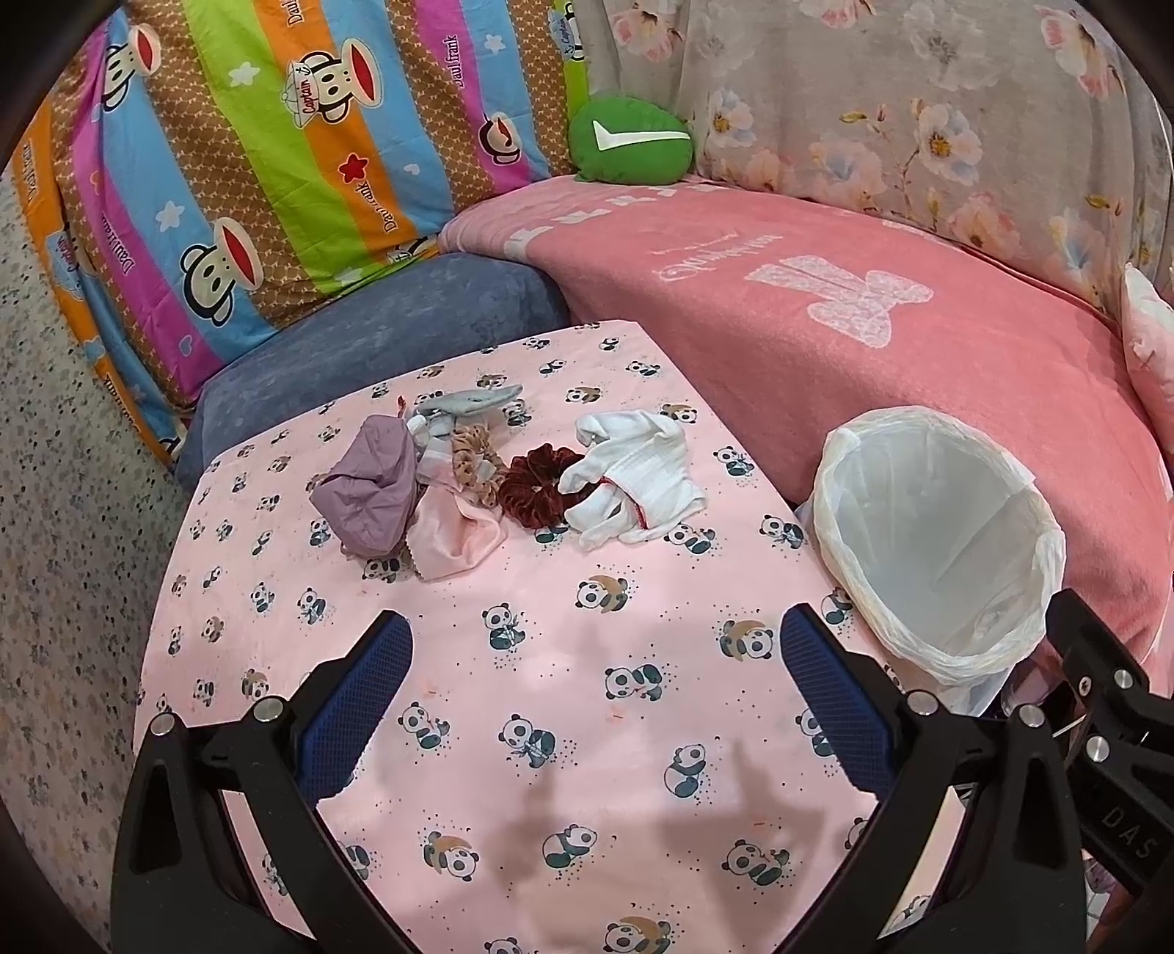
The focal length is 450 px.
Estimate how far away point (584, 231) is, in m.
0.729
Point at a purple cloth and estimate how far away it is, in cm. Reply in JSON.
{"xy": [365, 498], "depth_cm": 28.8}
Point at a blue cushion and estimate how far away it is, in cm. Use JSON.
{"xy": [450, 306], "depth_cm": 72.5}
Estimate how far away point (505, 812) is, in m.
0.202
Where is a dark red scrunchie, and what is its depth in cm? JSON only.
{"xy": [527, 494], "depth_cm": 33.9}
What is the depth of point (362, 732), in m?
0.079
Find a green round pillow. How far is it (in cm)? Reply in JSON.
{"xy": [625, 140], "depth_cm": 97.3}
